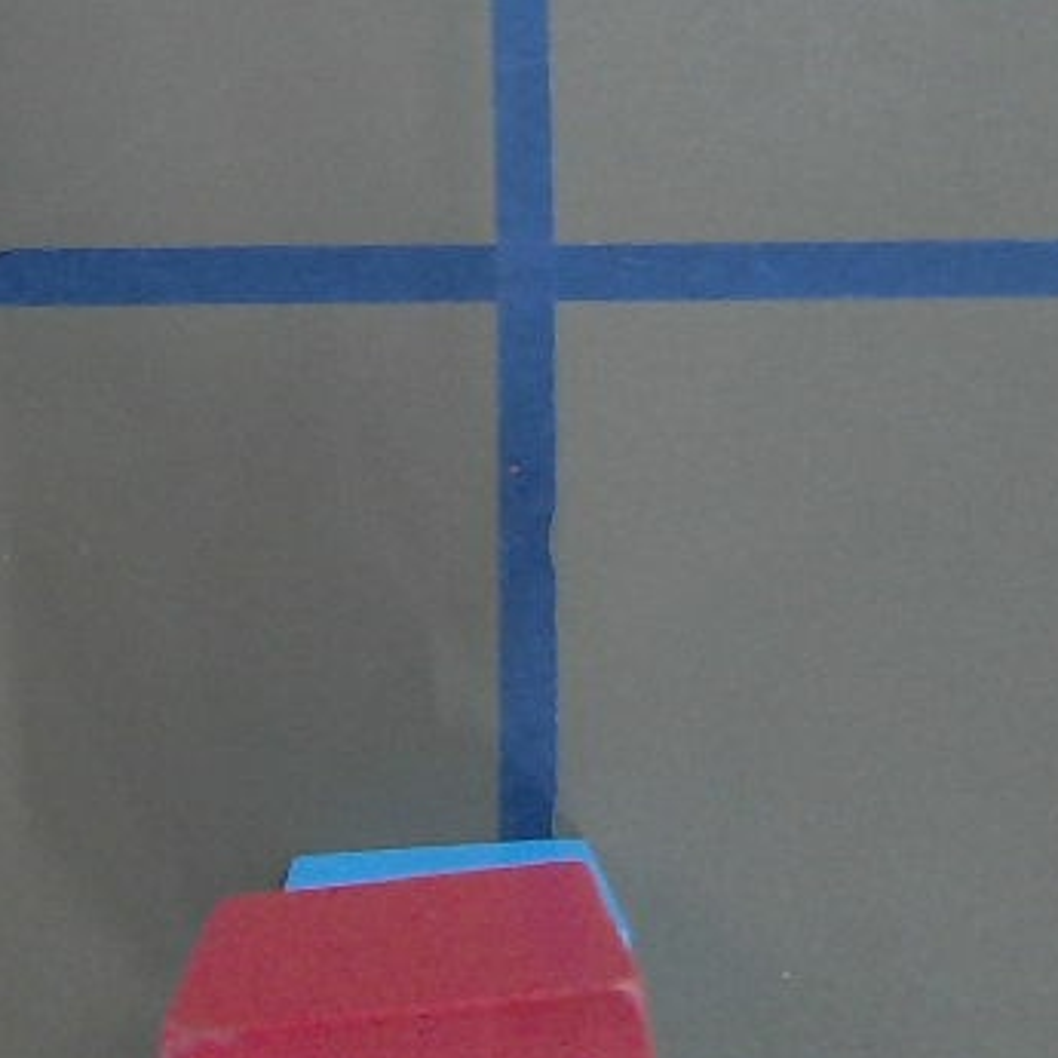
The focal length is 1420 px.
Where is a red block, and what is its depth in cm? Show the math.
Pixel: (489, 979)
Opposite edges: (185, 978), (639, 978)
Span in the image = 639 - 185 = 454 px
True span ≈ 5.2 cm
Depth = focal length · true span / span in the image = 1420 · 5.2 / 454 = 16.3 cm
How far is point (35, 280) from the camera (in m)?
0.244
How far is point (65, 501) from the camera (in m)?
0.243
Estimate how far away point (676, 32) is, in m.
0.248
